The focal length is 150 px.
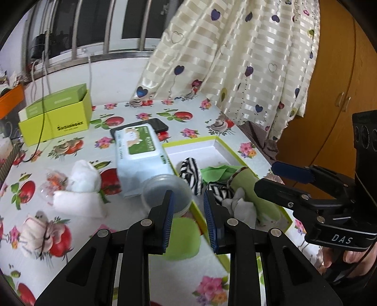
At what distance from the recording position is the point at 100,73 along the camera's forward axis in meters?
0.41

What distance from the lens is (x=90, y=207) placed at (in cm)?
17.3

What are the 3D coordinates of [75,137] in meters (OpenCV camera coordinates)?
(-0.332, -0.062, 0.333)

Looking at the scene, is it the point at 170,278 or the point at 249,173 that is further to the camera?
the point at 249,173

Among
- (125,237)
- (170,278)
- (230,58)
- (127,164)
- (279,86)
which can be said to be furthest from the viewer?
(279,86)

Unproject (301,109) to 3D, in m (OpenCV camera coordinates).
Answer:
(0.739, -0.314, 0.689)

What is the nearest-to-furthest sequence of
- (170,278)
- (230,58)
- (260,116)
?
(170,278), (230,58), (260,116)

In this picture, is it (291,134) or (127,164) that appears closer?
(127,164)

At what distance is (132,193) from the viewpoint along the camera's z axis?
0.706 feet

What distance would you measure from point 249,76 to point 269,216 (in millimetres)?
719

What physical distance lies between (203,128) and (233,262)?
17.25 inches

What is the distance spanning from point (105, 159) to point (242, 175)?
0.29 m

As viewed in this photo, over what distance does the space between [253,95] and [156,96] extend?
20.76 inches

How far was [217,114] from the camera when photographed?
1.586ft

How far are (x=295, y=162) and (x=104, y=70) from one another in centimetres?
120.1

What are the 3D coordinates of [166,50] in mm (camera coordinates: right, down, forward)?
(-78, -409, 432)

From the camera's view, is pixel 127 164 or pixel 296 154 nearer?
pixel 127 164

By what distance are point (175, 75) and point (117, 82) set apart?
23.4cm

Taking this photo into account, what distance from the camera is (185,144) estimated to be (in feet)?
1.12

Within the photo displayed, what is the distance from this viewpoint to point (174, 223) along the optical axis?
0.525 feet

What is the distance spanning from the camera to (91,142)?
32.9 centimetres

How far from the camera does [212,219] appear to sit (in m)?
0.09

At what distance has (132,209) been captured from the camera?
0.22m
